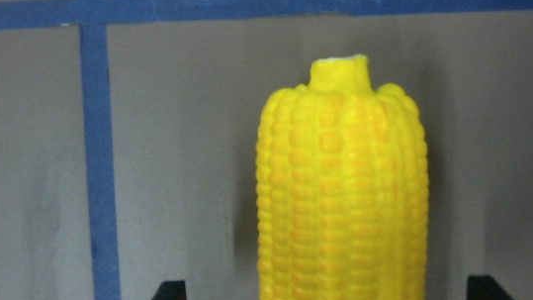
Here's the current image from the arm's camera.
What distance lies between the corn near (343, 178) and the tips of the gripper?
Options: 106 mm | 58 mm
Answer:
58 mm
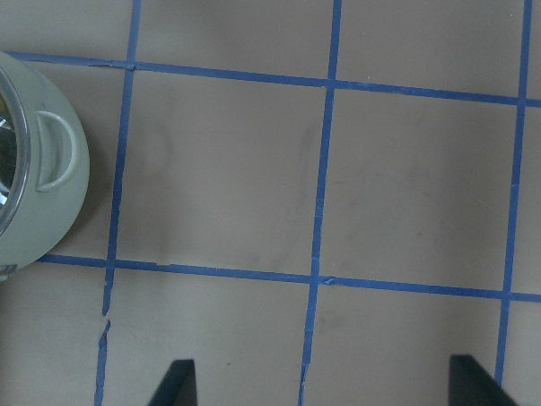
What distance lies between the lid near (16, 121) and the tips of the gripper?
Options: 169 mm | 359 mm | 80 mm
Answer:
359 mm
